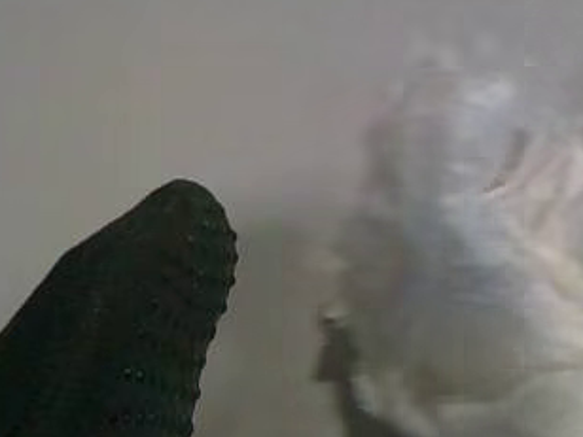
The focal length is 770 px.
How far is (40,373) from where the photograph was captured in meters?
0.071

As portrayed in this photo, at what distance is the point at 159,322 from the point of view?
8.1cm

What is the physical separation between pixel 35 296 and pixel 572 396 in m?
0.072

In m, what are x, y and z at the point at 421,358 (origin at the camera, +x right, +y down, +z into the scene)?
(0.020, 0.022, 0.120)

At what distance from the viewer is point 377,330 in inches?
4.97

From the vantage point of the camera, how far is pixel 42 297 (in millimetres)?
78

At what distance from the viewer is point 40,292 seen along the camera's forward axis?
0.080 metres

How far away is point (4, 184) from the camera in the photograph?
0.602ft

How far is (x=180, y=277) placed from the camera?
0.086m

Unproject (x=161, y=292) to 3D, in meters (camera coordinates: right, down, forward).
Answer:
(-0.013, 0.007, 0.084)

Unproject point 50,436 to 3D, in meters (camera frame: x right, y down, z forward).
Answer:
(-0.019, 0.017, 0.067)

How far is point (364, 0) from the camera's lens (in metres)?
0.215

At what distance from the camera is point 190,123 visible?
0.616 feet
